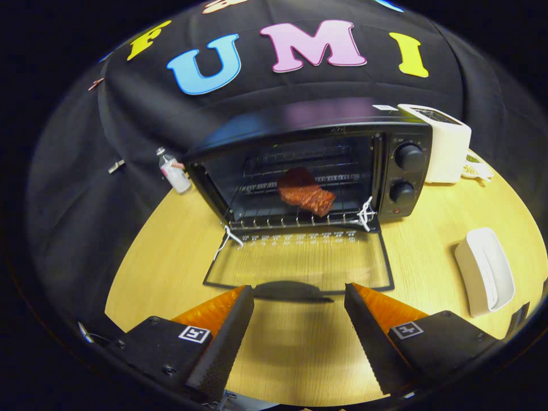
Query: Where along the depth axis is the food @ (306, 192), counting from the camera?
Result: approx. 25.7 cm
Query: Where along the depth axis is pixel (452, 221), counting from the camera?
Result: approx. 21.8 cm
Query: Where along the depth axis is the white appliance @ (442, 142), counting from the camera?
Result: approx. 22.6 cm
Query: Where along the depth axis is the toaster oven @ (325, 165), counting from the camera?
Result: approx. 35.9 cm
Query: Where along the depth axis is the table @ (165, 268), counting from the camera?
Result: approx. 35.6 cm
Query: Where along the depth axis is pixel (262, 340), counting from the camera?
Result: approx. 19.2 cm
